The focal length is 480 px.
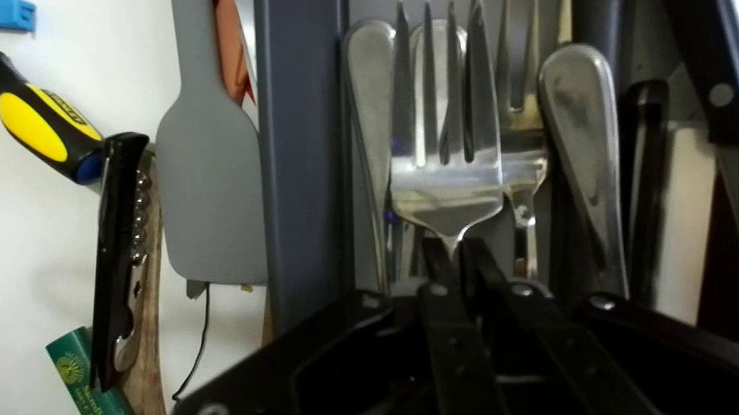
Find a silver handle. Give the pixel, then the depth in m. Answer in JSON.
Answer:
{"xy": [579, 91], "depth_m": 0.176}

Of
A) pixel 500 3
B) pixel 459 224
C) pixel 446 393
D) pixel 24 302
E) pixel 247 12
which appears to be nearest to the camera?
pixel 446 393

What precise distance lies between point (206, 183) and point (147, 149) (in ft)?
0.143

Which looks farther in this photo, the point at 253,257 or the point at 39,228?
the point at 39,228

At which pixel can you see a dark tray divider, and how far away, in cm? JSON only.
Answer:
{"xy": [303, 151], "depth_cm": 18.9}

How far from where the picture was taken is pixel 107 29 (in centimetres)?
24.3

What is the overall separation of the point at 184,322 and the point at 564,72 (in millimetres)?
210

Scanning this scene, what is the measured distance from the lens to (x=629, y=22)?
178 mm

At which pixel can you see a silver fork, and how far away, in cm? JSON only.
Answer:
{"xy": [446, 191], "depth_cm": 16.6}

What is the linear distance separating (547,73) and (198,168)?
0.153 metres

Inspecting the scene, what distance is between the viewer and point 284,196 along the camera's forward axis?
0.180 meters

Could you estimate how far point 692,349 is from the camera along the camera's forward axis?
0.335ft

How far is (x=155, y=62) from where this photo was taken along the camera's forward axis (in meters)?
0.238

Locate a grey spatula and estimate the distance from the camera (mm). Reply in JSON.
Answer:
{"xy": [210, 191], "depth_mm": 221}

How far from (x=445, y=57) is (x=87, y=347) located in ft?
0.745

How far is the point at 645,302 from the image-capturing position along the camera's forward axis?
0.594 feet

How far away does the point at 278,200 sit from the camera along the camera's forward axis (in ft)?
0.583

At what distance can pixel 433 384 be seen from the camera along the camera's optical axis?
8.5 centimetres

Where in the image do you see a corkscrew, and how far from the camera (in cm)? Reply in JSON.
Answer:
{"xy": [119, 257], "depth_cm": 23.1}

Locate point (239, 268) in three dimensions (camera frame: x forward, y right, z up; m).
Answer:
(0.221, -0.060, -0.028)

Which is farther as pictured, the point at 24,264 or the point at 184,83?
the point at 24,264

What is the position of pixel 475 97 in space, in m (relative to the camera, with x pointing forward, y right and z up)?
(0.173, 0.037, 0.039)
